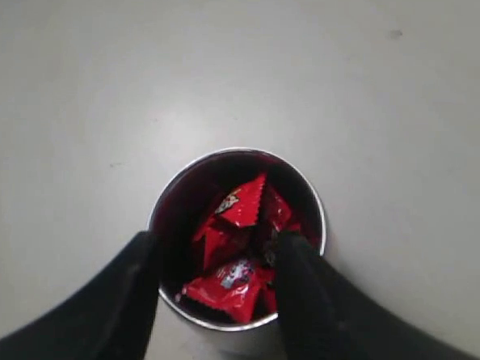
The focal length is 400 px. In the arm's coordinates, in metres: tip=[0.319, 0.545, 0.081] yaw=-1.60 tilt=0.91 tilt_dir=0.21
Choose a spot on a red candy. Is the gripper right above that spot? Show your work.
Red candy: pixel (231, 290)
Going straight down, the gripper lands at: (240, 280)
Error right in the image ≈ -0.004 m
Error up in the image ≈ -0.003 m
Image right, in the arm's axes = (cos(yaw), sin(yaw)) = (cos(-1.60), sin(-1.60)) = (-0.029, -1.000)
Image up, in the arm's axes = (-sin(yaw), cos(yaw)) = (1.000, -0.029)
Move = error right × image right + error up × image up = -0.004 × (-0.029, -1.000) + (-0.003) × (1.000, -0.029) = (-0.003, 0.004) m
Target = tip + move = (0.319, 0.545) + (-0.003, 0.004) = (0.316, 0.549) m
Length of the move = √((-0.003)² + 0.004²) = 0.005 m
Lined up (within 0.02 m)? 0.005 < 0.02, so yes
